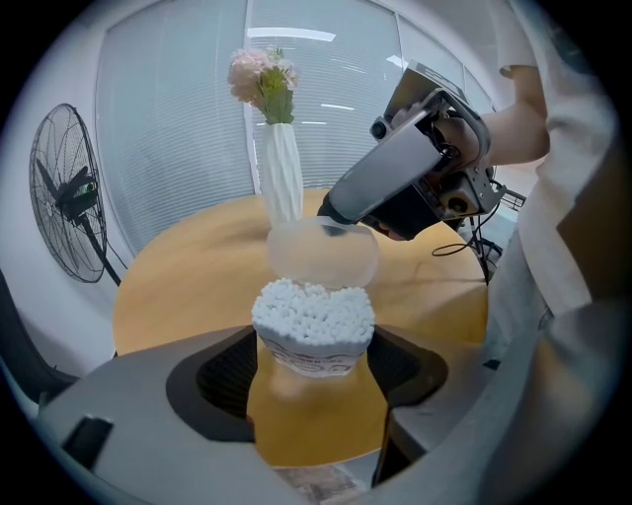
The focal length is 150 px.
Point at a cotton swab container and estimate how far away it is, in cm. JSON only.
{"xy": [315, 330], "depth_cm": 6.3}
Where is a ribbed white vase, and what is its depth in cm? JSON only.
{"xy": [280, 179], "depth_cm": 21.9}
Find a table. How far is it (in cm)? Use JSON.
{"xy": [178, 285], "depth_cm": 18.8}
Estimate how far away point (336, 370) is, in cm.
8.1
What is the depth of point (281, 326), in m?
0.065
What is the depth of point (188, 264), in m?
0.235
